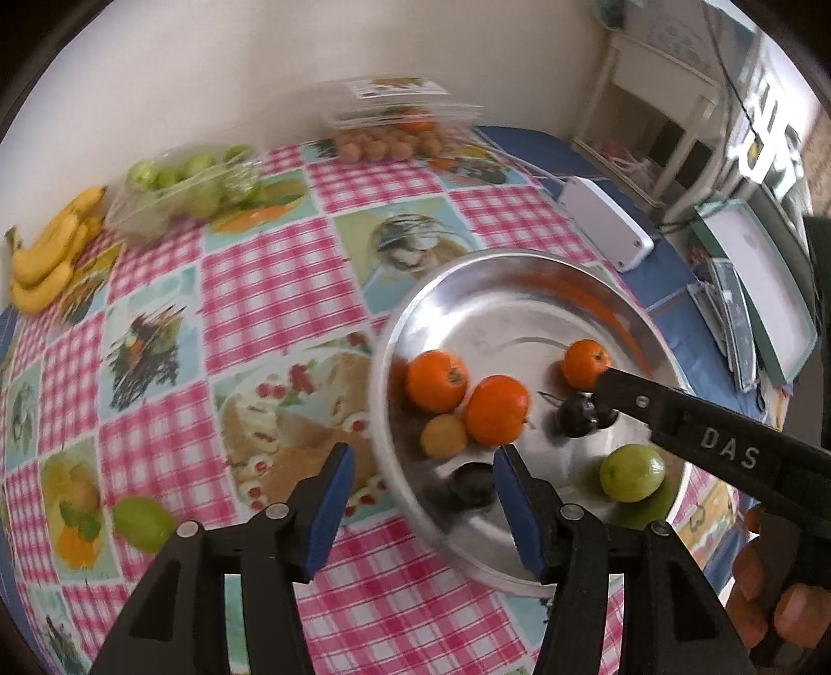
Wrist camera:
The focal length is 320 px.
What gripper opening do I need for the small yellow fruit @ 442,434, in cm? 2.6cm.
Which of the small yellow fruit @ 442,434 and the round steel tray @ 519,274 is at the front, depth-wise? The small yellow fruit.
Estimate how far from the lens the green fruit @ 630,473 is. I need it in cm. 15.7cm.
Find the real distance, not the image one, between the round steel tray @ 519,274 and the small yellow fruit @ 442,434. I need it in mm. 137mm.
